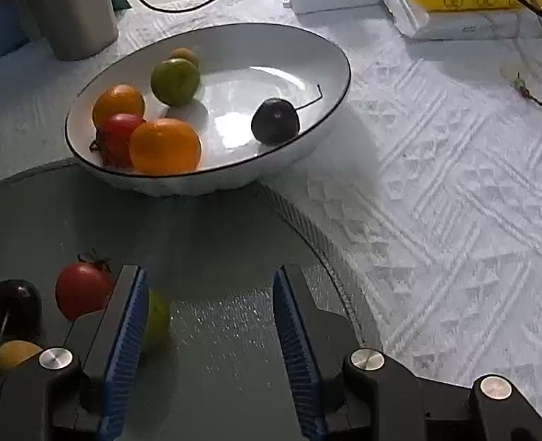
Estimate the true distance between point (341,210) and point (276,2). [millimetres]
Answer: about 284mm
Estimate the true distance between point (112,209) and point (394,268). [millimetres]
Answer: about 152mm
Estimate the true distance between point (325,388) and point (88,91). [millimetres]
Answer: about 263mm
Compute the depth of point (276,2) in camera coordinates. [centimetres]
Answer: about 40.0cm
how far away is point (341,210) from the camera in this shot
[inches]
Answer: about 8.4in
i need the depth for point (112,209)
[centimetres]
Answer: about 23.2cm
